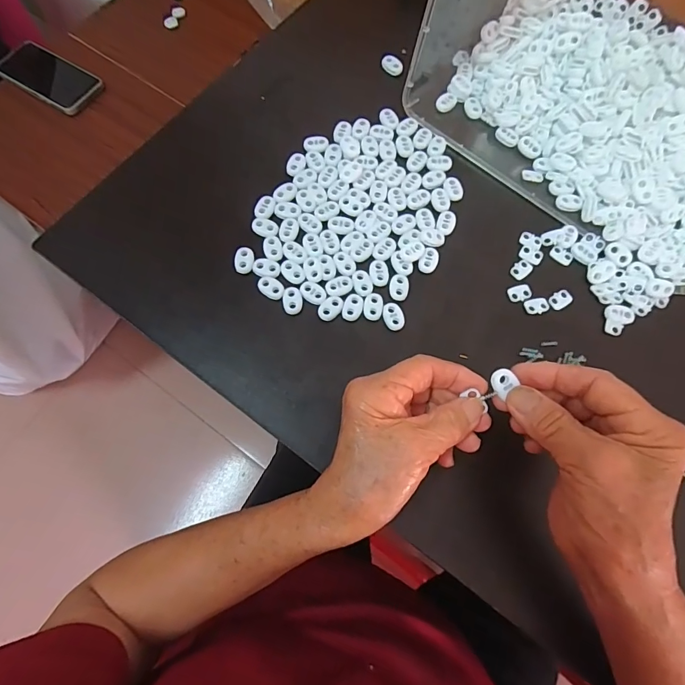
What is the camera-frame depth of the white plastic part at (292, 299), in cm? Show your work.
Opposite edges: (293, 287), (293, 315)
Physical size parallel to the image plane ≈ 2.3 cm
Size in the image = 315 - 287 = 28 px
Focal length ≈ 410 px
Depth = focal length · physical size / size in the image = 410 · 2.3 / 28 = 33.7 cm
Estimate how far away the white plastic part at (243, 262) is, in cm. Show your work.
Opposite edges: (244, 247), (244, 274)
Physical size parallel to the image plane ≈ 2.3 cm
Size in the image = 274 - 247 = 27 px
Depth = focal length · physical size / size in the image = 410 · 2.3 / 27 = 34.9 cm
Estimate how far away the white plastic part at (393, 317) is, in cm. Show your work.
Opposite edges: (393, 302), (393, 331)
Physical size parallel to the image plane ≈ 2.3 cm
Size in the image = 331 - 302 = 29 px
Depth = focal length · physical size / size in the image = 410 · 2.3 / 29 = 32.5 cm
